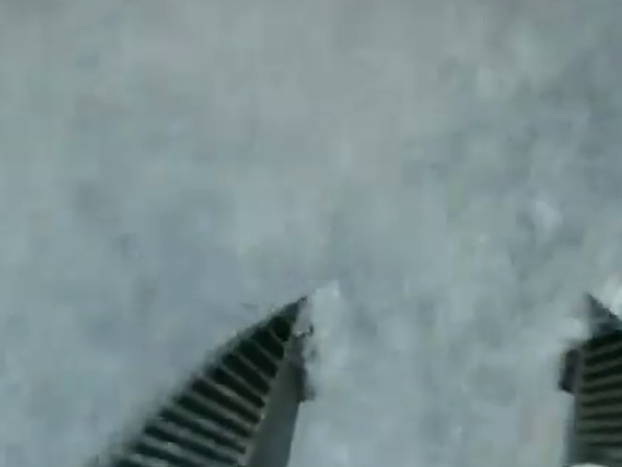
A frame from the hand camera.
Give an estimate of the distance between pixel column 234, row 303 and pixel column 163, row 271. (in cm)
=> Best guess: 3.1 cm.
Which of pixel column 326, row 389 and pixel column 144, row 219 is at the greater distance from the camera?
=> pixel column 144, row 219
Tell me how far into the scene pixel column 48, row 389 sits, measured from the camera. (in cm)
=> It's 23.4 cm away.
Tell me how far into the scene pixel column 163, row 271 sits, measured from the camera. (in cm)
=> Maybe 23.9 cm.
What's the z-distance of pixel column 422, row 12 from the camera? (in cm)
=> That's 25.5 cm.
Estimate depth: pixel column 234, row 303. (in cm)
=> I'd estimate 22.6 cm.
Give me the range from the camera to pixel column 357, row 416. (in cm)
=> Looks like 19.9 cm.
